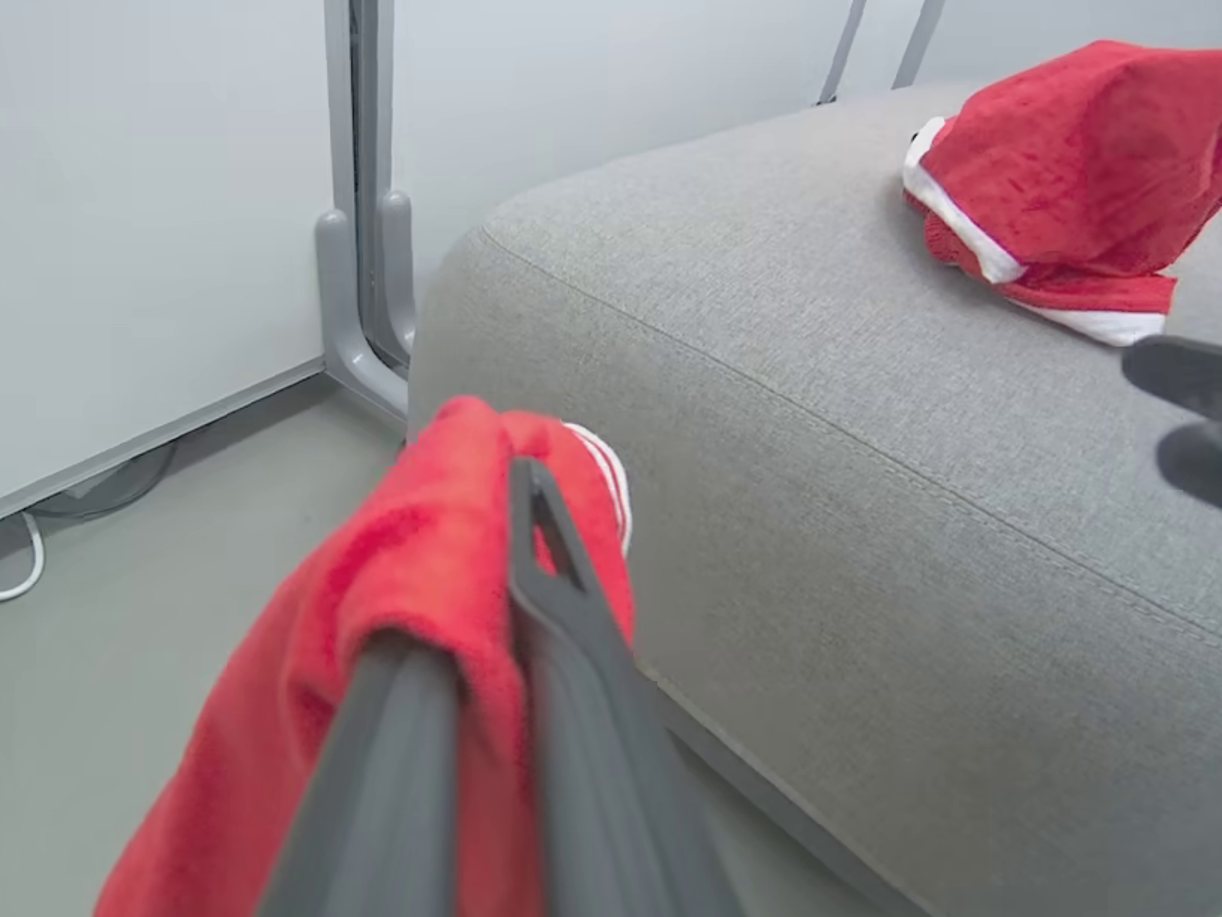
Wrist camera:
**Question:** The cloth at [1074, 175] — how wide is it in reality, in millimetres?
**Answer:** roughly 132 mm

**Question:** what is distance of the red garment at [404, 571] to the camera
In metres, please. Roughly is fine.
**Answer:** roughly 0.08 m

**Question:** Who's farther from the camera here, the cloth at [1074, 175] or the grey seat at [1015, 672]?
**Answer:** the cloth

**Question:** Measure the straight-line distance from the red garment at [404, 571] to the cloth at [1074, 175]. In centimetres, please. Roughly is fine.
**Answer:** roughly 43 cm

